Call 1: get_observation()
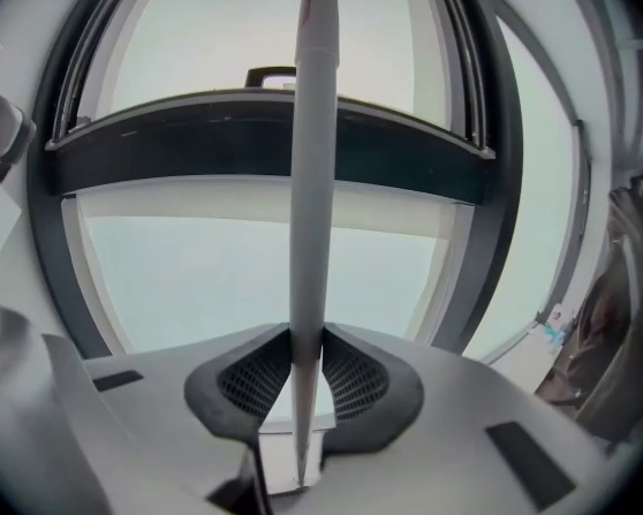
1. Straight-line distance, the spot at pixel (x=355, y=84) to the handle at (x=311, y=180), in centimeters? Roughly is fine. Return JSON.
{"answer_cm": 30}
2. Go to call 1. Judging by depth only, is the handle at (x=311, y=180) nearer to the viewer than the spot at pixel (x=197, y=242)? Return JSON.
{"answer": true}
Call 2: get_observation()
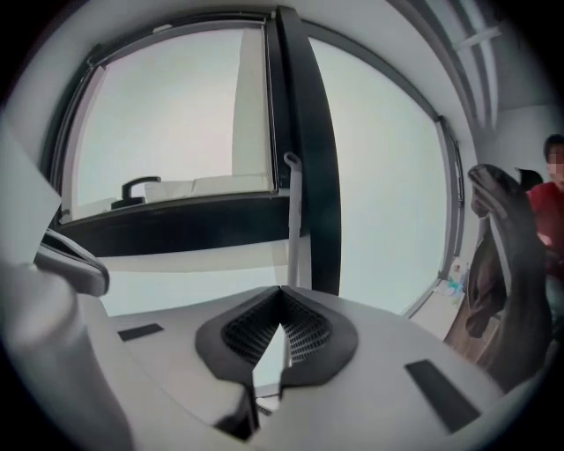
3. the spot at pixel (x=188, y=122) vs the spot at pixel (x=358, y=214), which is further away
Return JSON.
{"answer": "spot at pixel (x=358, y=214)"}
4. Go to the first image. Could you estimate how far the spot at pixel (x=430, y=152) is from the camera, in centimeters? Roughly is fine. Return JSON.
{"answer_cm": 21}
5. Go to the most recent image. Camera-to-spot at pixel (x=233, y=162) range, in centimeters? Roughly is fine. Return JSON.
{"answer_cm": 31}
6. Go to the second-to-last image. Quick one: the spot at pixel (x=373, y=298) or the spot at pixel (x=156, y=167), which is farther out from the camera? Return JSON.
{"answer": "spot at pixel (x=373, y=298)"}
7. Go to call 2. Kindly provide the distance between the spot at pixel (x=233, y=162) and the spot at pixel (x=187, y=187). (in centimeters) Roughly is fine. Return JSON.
{"answer_cm": 13}
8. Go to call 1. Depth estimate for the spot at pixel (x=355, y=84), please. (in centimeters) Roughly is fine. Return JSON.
{"answer_cm": 21}
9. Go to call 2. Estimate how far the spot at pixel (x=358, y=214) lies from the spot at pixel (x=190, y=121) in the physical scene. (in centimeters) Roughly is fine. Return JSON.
{"answer_cm": 55}
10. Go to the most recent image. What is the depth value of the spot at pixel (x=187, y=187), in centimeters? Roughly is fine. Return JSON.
{"answer_cm": 28}
